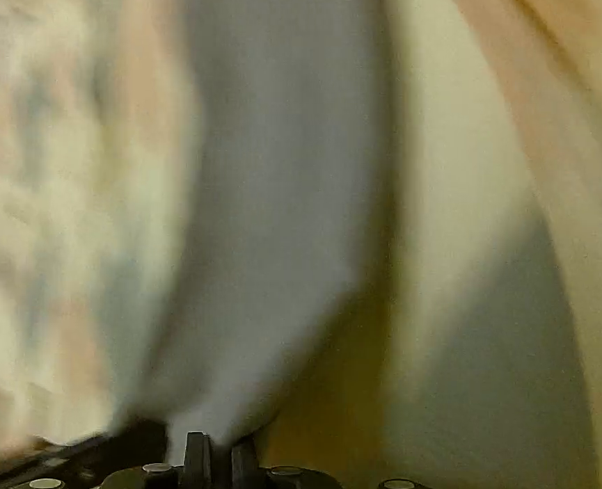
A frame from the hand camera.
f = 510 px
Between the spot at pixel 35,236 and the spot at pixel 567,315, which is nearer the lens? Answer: the spot at pixel 567,315
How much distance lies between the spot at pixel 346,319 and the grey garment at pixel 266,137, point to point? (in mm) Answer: around 81mm
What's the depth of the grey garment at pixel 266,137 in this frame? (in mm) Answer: around 203mm
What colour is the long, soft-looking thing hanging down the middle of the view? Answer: It is grey.
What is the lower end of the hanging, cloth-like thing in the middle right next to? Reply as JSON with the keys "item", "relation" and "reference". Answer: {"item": "lower end of the hanging cloth-like thing", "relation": "next to", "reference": "black gripper fingers"}
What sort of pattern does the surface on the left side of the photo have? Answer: Blurry, multicoloured patches
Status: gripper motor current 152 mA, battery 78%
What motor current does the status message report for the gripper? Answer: The gripper motor current is reported as 152 mA.
